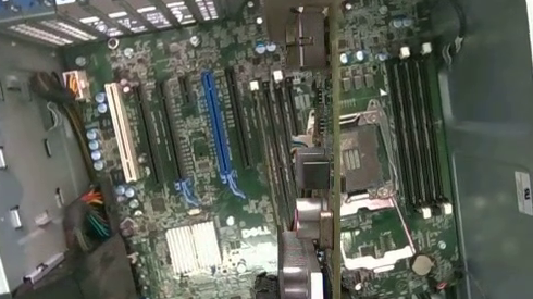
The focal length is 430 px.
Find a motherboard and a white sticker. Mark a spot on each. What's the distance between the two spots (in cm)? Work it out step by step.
Motherboard: pixel (198, 111), depth ≈ 38.2 cm
White sticker: pixel (524, 195), depth ≈ 28.6 cm
Difference in the image plane ≈ 24.7 cm
Depth difference = 38.2 − 28.6 = 9.6 cm
Distance = √(difference in the image plane² + depth difference²) = √(24.7² + 9.6²) = 26.5 cm
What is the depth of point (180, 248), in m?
0.389
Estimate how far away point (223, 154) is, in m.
0.381
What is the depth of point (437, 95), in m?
0.395
